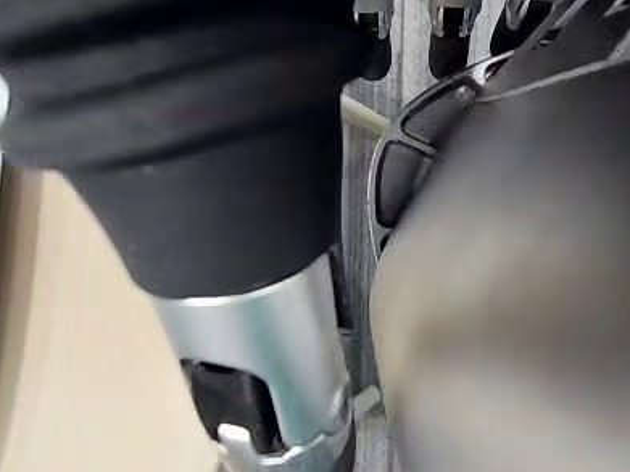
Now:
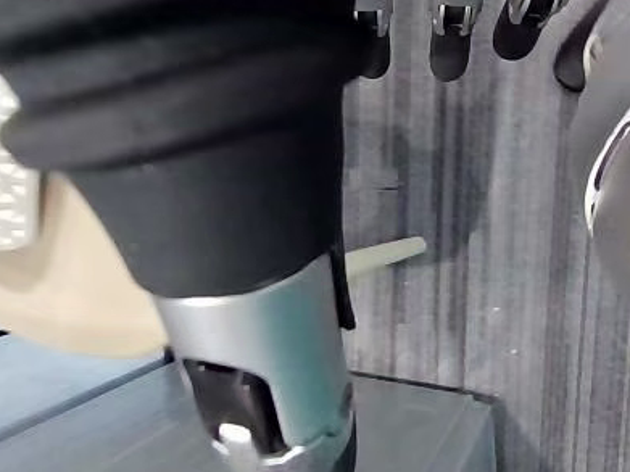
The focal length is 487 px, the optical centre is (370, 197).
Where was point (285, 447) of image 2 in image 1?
on the gripper
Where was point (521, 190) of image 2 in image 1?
hidden
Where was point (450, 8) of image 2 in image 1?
on the gripper
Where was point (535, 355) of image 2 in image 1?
out of view
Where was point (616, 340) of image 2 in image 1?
out of view
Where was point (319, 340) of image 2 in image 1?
on the gripper
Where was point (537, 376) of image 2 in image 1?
out of view
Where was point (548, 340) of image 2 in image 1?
out of view
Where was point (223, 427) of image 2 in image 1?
on the gripper
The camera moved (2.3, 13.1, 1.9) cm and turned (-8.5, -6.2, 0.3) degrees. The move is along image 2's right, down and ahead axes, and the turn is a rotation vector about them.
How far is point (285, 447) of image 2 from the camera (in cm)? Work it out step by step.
In image 1: it moves with the camera, so can't triangulate
Estimated depth ~ 7.1 cm
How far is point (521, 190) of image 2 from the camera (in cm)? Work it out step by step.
In image 1: hidden, so can't triangulate
Estimated depth ~ 58.7 cm
